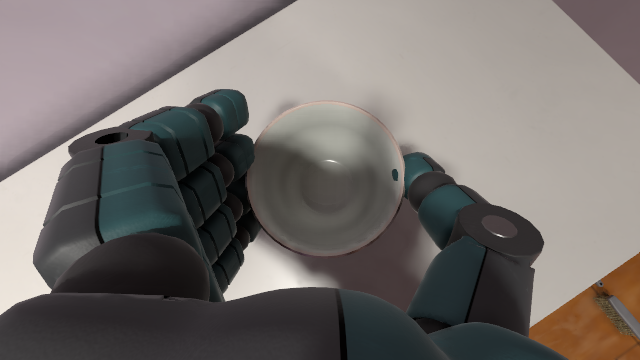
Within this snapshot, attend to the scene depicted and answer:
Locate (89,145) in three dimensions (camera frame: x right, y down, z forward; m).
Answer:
(-0.077, -0.012, 0.083)

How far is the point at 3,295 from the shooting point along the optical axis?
0.262 meters

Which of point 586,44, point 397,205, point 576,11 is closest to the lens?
point 397,205

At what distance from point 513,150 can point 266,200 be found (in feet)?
0.811

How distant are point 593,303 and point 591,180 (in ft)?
3.855

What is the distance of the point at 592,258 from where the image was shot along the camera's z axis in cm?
22.6

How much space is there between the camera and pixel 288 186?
0.205 m

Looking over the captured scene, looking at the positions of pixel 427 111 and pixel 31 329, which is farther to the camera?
pixel 427 111

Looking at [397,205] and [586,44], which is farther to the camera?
[586,44]

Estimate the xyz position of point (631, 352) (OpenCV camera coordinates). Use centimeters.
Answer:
(115.9, 64.2, 92.0)

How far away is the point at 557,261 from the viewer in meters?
0.228

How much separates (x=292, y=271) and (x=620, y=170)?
0.331 m

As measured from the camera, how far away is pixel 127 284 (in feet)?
0.137

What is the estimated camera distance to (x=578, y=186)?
238mm

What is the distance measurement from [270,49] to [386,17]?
5.49 inches

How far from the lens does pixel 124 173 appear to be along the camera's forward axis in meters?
0.065

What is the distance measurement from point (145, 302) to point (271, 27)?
1.075 ft

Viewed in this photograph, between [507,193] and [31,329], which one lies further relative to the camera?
[507,193]

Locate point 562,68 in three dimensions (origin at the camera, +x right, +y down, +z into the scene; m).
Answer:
(0.254, -0.117, 0.260)

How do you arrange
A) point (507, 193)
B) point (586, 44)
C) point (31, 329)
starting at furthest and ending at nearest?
point (586, 44), point (507, 193), point (31, 329)

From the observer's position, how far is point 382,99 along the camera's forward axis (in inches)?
10.57

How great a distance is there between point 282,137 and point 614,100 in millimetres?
335

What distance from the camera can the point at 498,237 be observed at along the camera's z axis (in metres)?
0.101
